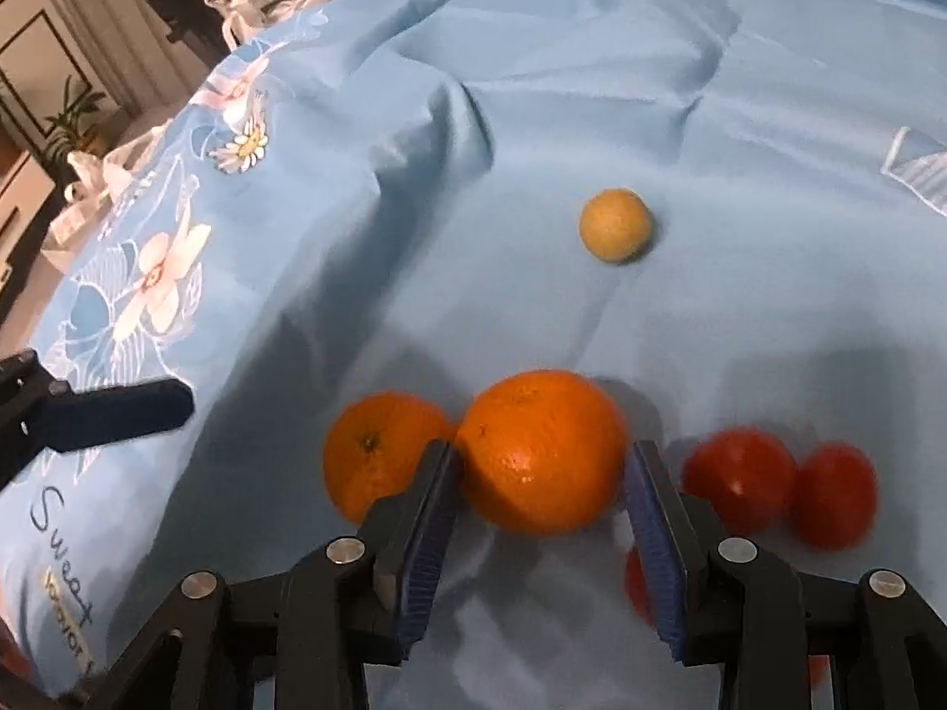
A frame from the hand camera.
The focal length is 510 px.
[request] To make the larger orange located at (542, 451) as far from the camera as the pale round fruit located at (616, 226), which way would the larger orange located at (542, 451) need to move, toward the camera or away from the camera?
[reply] Away from the camera.
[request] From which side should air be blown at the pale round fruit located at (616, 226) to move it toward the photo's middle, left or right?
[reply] Right.
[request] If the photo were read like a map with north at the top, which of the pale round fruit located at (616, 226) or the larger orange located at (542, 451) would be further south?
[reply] The larger orange.
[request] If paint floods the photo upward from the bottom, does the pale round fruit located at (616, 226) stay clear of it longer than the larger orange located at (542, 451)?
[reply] Yes.
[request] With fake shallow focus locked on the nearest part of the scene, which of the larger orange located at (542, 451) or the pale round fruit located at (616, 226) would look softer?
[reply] The pale round fruit.
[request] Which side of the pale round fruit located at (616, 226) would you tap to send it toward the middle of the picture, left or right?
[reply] Right.
